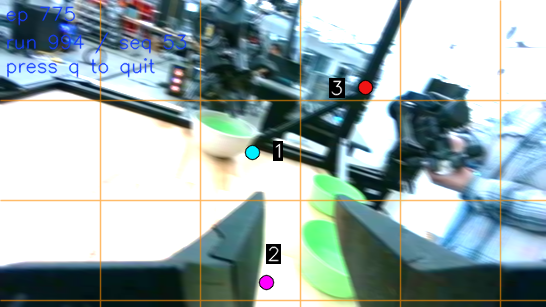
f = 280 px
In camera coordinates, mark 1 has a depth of 751 millimetres.
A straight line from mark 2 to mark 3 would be 579 millimetres long.
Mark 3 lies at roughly 736 millimetres from the camera.
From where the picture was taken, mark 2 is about 343 millimetres away.
